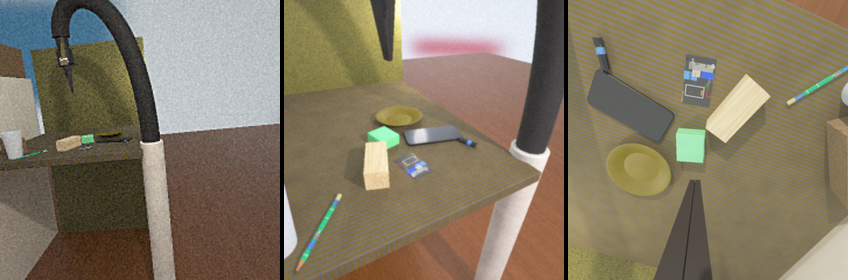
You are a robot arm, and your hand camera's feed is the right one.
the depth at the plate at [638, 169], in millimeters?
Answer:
That's 425 millimeters.
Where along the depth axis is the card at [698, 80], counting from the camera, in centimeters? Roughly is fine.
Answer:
Maybe 33 centimeters.
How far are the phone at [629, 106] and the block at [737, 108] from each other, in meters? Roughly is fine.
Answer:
Just about 0.21 meters.
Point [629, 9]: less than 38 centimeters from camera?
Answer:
yes
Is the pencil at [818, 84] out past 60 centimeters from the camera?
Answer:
no
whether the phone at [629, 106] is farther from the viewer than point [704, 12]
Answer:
yes
